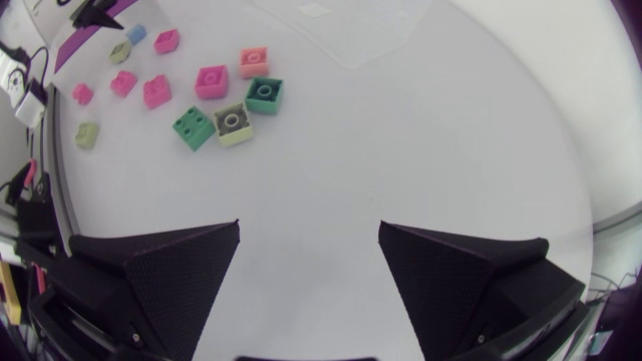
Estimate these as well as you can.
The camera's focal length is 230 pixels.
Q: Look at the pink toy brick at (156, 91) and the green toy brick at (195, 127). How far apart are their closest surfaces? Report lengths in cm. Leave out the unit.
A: 5.1
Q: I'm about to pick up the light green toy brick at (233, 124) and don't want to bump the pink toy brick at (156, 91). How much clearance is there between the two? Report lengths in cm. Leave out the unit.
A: 7.8
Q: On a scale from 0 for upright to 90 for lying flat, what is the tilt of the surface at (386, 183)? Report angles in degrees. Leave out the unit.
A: 90
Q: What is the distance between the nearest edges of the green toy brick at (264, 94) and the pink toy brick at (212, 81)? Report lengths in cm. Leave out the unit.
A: 2.8
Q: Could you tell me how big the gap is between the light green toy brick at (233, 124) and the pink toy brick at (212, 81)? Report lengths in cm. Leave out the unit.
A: 2.8
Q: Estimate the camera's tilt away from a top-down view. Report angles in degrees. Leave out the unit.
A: 19
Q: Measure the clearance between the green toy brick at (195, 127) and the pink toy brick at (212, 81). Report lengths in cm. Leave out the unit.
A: 2.3
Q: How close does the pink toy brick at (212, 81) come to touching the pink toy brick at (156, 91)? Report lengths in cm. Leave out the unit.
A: 3.8
